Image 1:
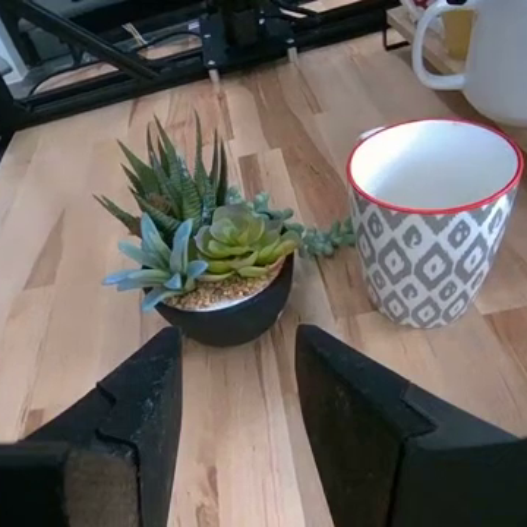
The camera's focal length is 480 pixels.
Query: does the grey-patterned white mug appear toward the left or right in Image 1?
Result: right
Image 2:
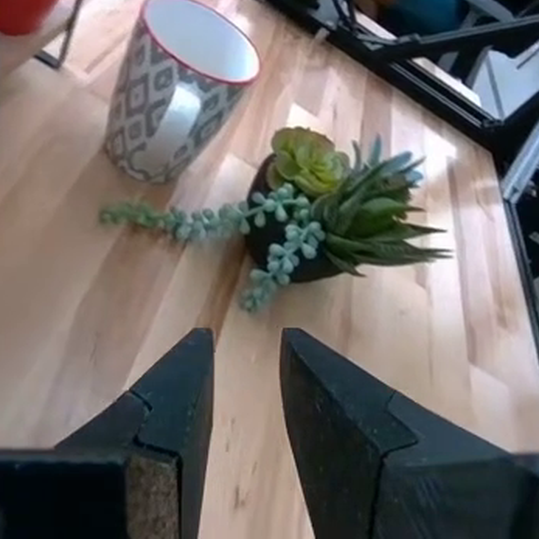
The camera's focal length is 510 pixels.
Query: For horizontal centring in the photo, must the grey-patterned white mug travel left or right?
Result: right
